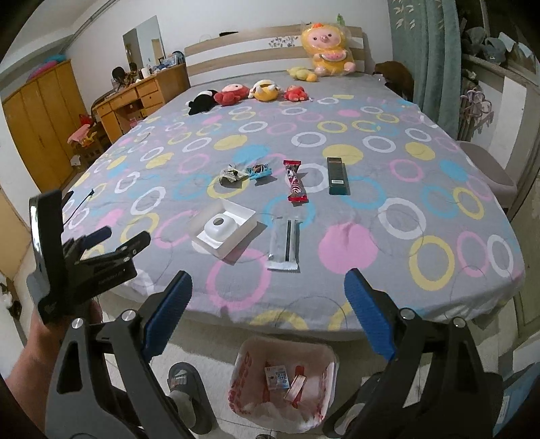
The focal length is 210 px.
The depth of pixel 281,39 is 54.4 inches.
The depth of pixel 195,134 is 29.9 inches.
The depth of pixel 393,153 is 19.4 inches.
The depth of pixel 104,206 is 20.2 inches.
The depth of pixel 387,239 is 12.4 inches.
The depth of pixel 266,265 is 12.3 inches.
